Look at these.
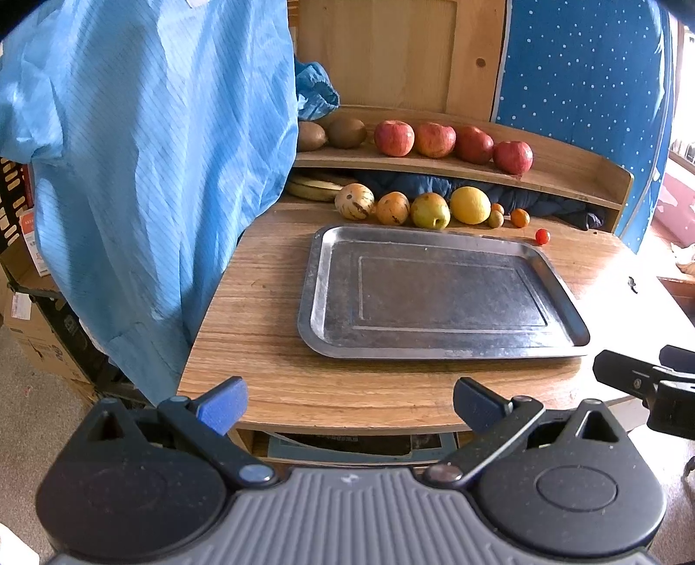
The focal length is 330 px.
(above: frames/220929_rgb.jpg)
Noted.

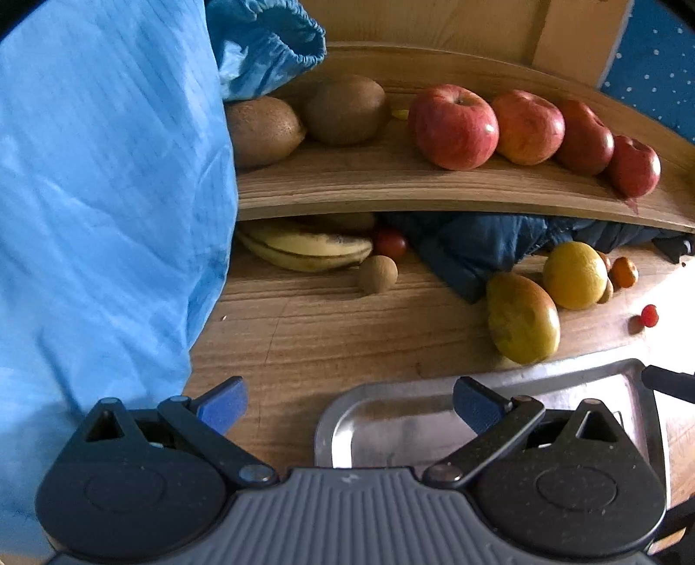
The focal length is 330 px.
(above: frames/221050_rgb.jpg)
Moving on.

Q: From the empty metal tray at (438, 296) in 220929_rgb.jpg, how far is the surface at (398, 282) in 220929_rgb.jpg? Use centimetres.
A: Estimated: 4.5 centimetres.
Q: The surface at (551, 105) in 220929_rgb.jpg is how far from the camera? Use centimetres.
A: Looks like 44.3 centimetres.
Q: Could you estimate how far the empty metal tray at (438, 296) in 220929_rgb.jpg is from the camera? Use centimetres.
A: Looks like 32.0 centimetres.
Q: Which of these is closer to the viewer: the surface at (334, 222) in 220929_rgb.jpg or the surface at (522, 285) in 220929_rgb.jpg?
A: Going with the surface at (522, 285) in 220929_rgb.jpg.
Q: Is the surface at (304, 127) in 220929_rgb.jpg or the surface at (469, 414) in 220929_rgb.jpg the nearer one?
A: The surface at (469, 414) in 220929_rgb.jpg is nearer the lens.
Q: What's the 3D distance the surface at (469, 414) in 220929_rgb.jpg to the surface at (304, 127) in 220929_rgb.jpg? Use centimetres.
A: 46.5 centimetres or so.
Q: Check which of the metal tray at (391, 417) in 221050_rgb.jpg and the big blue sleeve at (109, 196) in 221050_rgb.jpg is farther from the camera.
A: I think the metal tray.
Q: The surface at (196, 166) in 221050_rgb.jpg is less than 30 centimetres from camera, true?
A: Yes.
